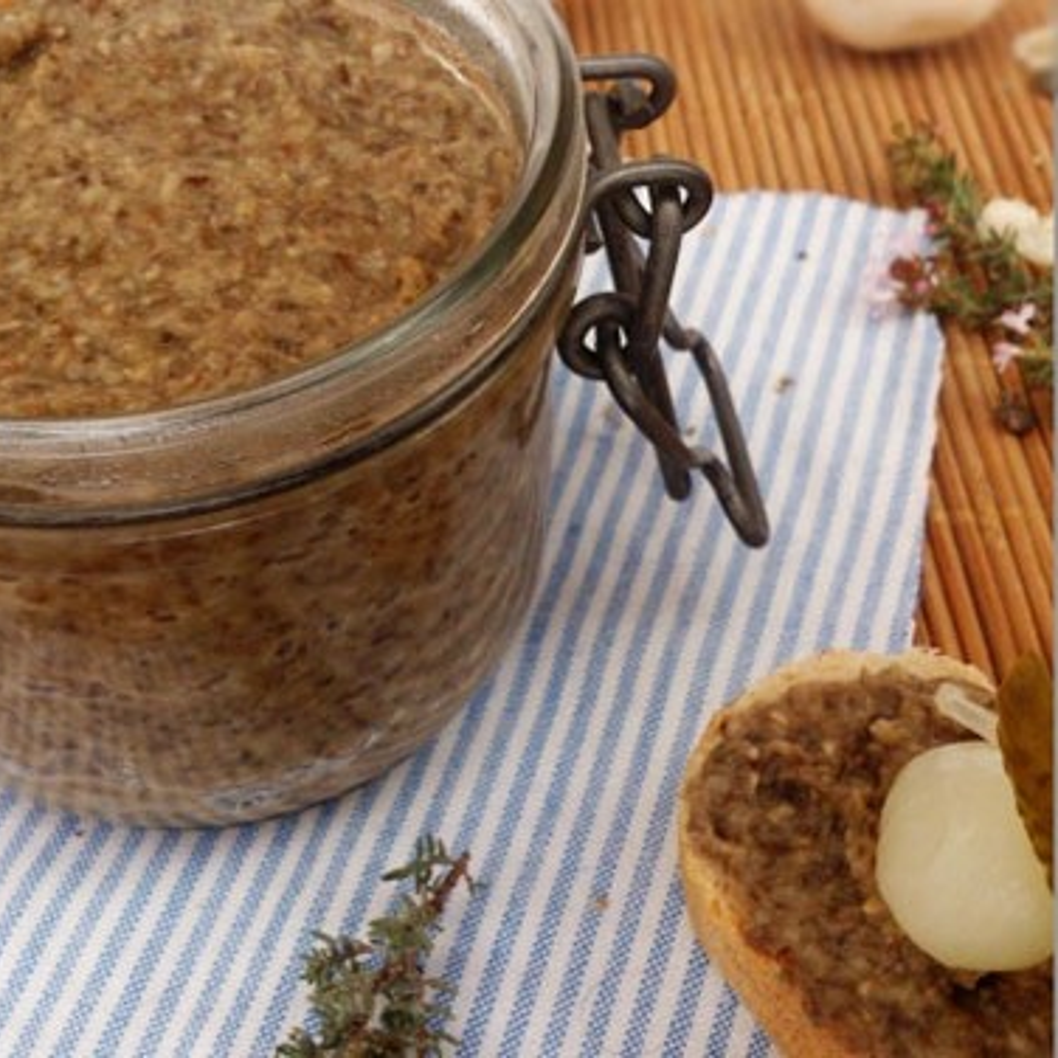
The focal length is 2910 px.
Q1. Let me know the depth of the metal wire bail clasp. In metres, please. Just the number.
A1. 0.303

